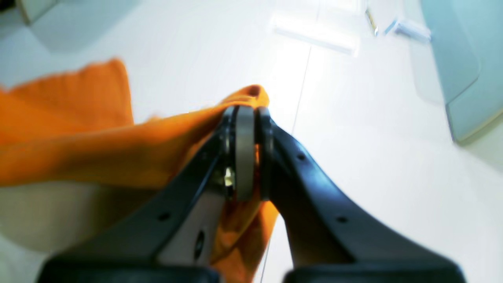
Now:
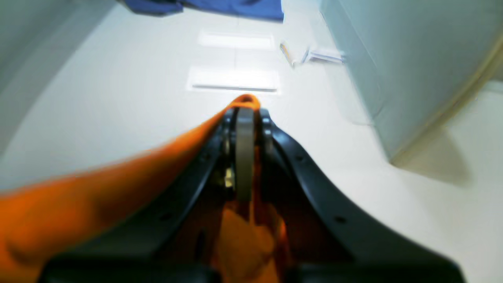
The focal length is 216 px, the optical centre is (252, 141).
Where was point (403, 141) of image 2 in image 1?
[480, 123]
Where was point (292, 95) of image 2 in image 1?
[369, 59]
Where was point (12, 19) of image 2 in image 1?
out of view
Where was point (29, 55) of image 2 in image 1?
out of view
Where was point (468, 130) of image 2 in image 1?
out of view
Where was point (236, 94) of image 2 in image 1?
[314, 44]
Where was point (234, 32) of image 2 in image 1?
out of view
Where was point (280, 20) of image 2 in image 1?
out of view
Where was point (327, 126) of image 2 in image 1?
[399, 94]
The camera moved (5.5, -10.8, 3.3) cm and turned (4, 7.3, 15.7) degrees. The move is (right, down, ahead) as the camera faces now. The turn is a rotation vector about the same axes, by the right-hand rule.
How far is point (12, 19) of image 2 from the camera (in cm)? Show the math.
Match in image 1: out of view, so can't triangulate
Estimated depth ~ 59.6 cm
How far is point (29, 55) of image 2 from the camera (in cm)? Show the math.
Match in image 1: out of view, so can't triangulate
Estimated depth ~ 54.7 cm
